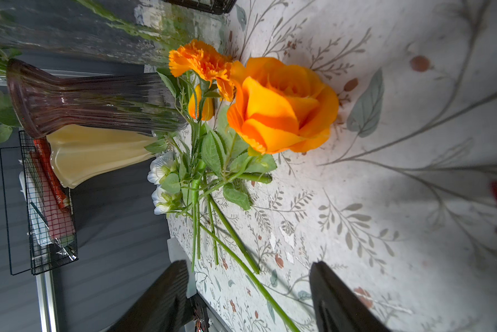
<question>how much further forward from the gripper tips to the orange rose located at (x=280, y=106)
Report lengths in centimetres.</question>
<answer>3.6 cm</answer>
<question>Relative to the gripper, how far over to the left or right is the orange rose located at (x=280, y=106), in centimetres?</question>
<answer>right 1.5 cm</answer>
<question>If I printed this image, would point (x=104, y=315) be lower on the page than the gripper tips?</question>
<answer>yes</answer>
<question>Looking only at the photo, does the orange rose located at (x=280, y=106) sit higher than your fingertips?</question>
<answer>yes</answer>
